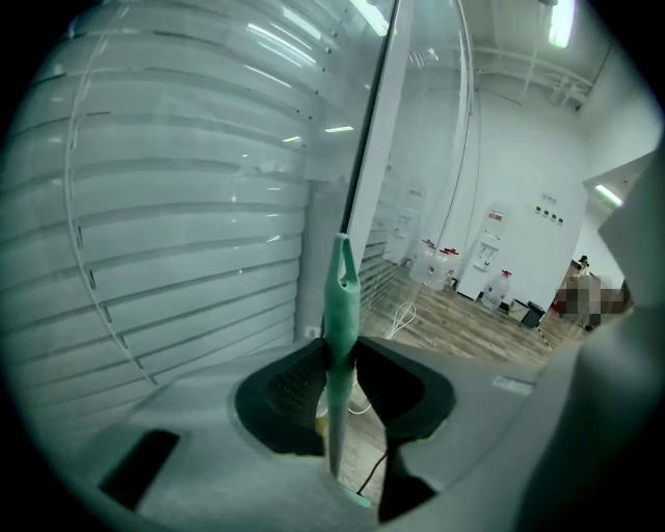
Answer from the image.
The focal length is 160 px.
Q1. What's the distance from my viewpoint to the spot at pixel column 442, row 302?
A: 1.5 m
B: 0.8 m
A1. A

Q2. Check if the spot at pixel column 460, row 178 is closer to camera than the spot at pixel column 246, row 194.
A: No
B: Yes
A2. A

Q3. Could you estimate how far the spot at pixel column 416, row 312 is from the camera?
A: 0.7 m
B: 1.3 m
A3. B

